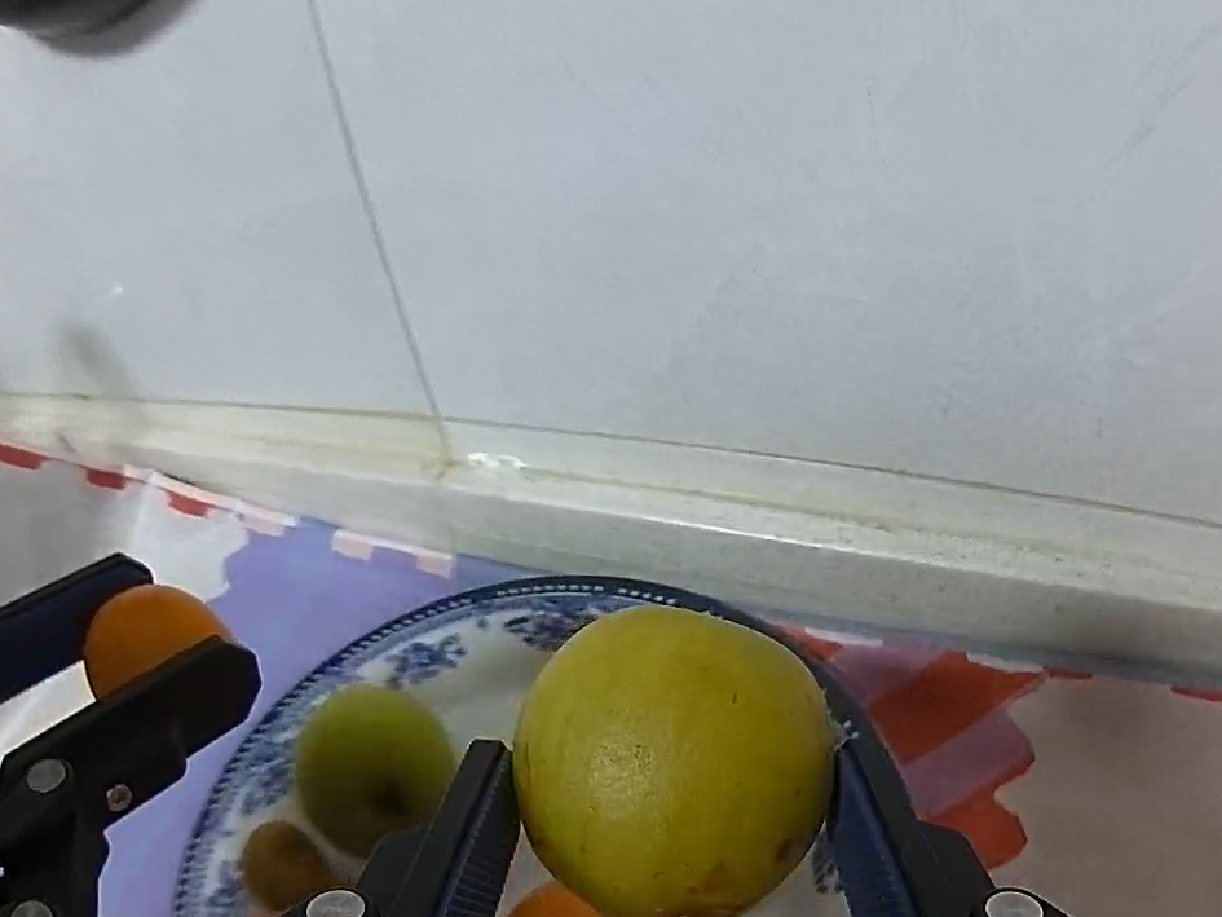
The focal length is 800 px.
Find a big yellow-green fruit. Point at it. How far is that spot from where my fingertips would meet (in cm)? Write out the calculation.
Where the fingertips would meet: pixel (679, 761), depth: about 12.9 cm
Big yellow-green fruit: pixel (671, 735), depth: about 10.3 cm
Ahead = object depth - fingertip depth = 10.3 - 12.9 = -2.6 cm
Right of the fingertips: about -0.1 cm
Down from the fingertips: about -1.1 cm
Total distance = sqrt(ahead^2 + right^2 + down^2) = sqrt((-2.6)^2 + (-0.1)^2 + (-1.1)^2) = 2.8 cm
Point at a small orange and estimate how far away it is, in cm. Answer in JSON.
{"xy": [140, 630], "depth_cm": 12.9}
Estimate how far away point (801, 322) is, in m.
0.200
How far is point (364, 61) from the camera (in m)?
0.179
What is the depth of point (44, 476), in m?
0.286
